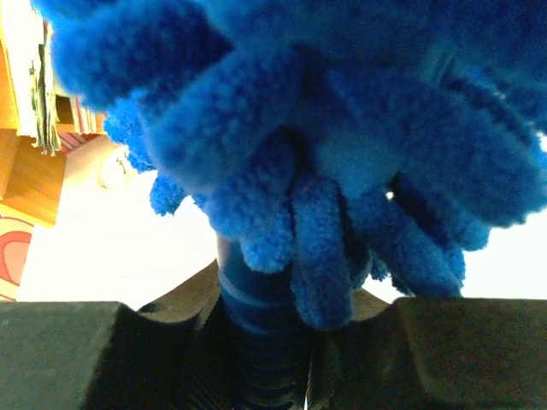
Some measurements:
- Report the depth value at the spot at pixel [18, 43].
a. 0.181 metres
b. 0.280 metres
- b. 0.280 metres
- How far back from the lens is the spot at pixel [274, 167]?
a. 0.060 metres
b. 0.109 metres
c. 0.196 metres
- a. 0.060 metres
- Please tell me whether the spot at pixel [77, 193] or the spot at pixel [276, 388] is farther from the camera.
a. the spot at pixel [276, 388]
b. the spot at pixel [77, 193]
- b. the spot at pixel [77, 193]
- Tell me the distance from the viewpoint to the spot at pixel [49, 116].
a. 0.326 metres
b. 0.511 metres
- a. 0.326 metres
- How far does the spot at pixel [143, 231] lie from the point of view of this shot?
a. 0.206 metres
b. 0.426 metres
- b. 0.426 metres
